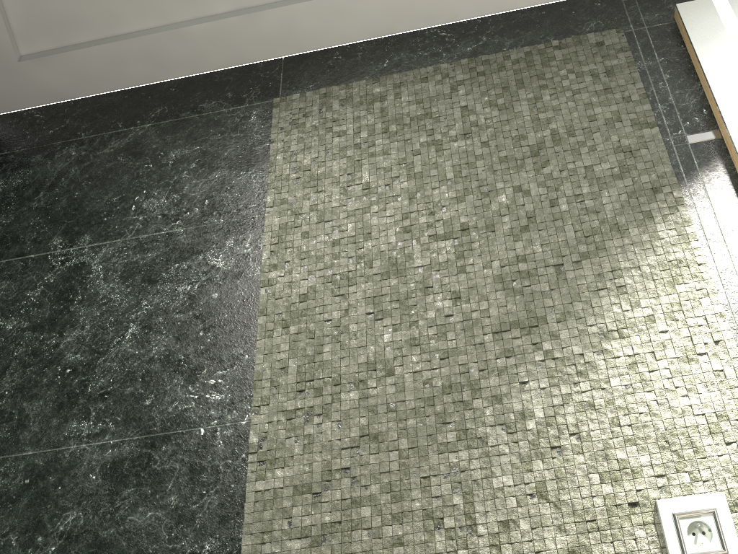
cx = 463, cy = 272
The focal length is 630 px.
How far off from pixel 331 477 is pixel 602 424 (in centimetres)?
56

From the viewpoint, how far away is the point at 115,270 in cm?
166

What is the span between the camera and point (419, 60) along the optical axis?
73.7 inches

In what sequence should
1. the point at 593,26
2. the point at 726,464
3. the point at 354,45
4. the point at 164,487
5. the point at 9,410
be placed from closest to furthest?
the point at 726,464 < the point at 164,487 < the point at 9,410 < the point at 593,26 < the point at 354,45

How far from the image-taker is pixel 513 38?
1.85 m

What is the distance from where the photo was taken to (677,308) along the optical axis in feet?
4.42

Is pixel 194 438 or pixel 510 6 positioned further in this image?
pixel 510 6

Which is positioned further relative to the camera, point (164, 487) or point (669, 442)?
point (164, 487)

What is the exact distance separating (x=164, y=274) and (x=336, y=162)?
53cm

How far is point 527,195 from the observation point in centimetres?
155

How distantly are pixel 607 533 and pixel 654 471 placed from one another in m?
0.15

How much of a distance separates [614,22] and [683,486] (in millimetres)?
1290

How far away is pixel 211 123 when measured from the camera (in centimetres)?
188

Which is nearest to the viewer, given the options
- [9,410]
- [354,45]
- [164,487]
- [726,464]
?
[726,464]

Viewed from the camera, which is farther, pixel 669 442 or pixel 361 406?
pixel 361 406

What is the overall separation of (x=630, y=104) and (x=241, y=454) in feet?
4.17

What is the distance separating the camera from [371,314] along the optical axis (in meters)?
1.46

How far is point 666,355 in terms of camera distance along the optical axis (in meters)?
1.30

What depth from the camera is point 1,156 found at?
1.97 meters

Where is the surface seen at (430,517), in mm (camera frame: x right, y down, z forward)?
(-64, 474, 1217)

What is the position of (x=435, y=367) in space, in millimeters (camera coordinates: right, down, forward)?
(-61, 207, 1367)

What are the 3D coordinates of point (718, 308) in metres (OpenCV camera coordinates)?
(0.54, 0.08, 1.33)

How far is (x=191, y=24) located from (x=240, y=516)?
1403 millimetres
